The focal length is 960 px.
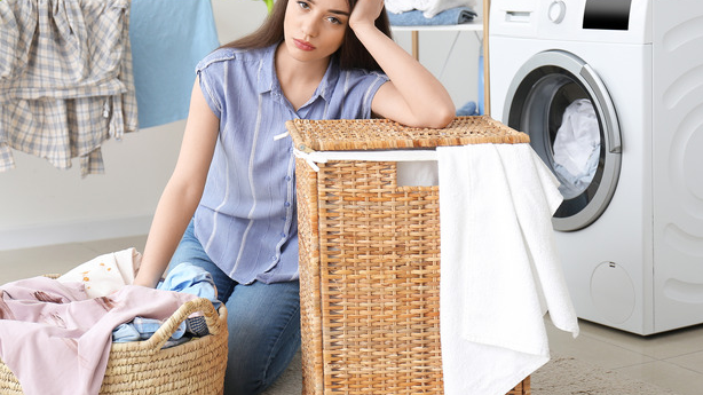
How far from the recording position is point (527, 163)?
1.49m

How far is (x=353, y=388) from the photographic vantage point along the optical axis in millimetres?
1563

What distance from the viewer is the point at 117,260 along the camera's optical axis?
1.88 meters

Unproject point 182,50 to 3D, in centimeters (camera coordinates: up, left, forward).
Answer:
(46, 53, 300)

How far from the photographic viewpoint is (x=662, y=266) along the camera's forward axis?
223 cm

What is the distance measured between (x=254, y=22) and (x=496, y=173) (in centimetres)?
221

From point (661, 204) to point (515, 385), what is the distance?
84cm

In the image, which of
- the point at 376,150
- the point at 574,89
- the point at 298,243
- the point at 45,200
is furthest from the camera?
the point at 45,200

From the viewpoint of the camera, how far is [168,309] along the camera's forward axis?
1.62 m

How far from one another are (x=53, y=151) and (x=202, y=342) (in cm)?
143

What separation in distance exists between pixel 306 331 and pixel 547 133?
3.44 feet

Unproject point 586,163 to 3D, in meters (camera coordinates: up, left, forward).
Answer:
(0.08, -0.58, 2.35)

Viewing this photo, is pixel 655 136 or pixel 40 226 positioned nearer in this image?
pixel 655 136

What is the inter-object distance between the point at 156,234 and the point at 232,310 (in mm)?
226

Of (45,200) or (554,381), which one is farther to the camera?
(45,200)

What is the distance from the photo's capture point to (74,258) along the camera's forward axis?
3.11m

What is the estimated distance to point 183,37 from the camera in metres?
2.99

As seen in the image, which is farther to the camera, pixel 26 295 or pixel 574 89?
pixel 574 89

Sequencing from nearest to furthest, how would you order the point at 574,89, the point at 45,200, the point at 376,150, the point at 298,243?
the point at 376,150
the point at 298,243
the point at 574,89
the point at 45,200

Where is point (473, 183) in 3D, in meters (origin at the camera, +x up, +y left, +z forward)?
(0.02, -0.19, 1.48)

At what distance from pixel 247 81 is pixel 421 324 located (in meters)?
0.63

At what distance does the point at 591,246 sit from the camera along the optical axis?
2.32 m

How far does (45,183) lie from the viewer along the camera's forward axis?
3.27m
